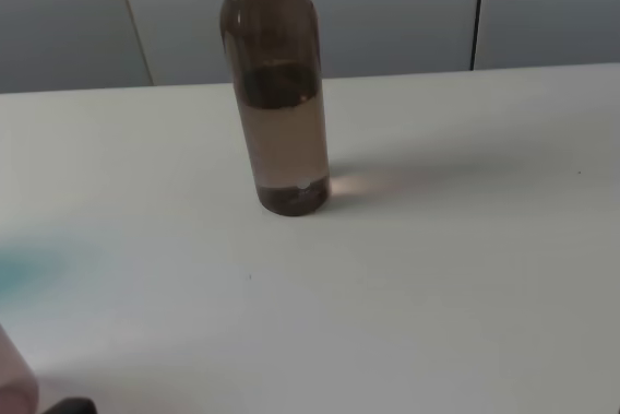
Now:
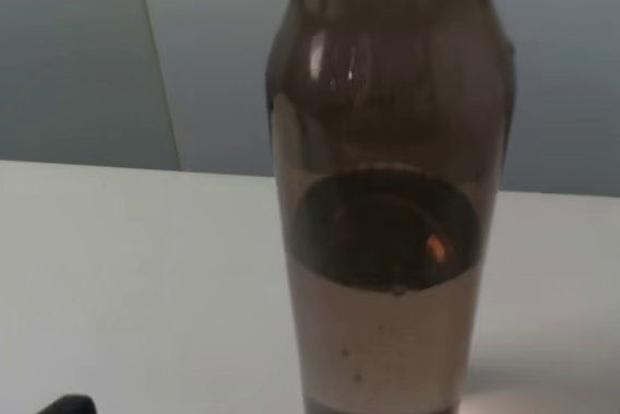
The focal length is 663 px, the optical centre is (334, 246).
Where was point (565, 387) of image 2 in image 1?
[389, 168]
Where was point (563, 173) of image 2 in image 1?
[408, 61]
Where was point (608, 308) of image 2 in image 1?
[416, 130]
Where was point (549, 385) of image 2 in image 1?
[381, 168]
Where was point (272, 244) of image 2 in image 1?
[227, 122]
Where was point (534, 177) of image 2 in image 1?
[391, 67]
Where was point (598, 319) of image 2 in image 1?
[410, 136]
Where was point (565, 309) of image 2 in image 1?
[394, 134]
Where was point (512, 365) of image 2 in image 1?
[363, 163]
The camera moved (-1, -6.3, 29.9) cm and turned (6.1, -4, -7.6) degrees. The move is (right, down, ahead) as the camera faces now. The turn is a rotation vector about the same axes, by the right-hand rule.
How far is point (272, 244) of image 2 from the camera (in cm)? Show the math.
Same point in image 1: (227, 122)
Lens distortion: small
With the camera's turn undone = (227, 122) rotated by (-6.1, 4, 7.6) degrees = (287, 185)
Shift in y = 185 − 244 = -59 px
Pixels from centre = 185 − 246 = -61 px
Depth = (focal length × move down − pixels from centre × move ahead) ÷ shift = (663 × (-6.3) − (-61) × 29.9) ÷ (-59) = (-4176.9 − (-1823.9)) ÷ (-59) = -2353 ÷ (-59) = 39.9 cm
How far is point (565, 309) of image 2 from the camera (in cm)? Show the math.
Same point in image 1: (394, 134)
Lens distortion: small
With the camera's turn undone = (394, 134) rotated by (-6.1, 4, 7.6) degrees = (450, 217)
Shift in x = 450 − 565 = -115 px
Pixels from centre = 450 − 334 = 116 px
Depth = (focal length × move right − pixels from centre × move ahead) ÷ shift = (663 × (-1) − 116 × 29.9) ÷ (-115) = (-663 − 3468.4) ÷ (-115) = -4131.4 ÷ (-115) = 35.9 cm
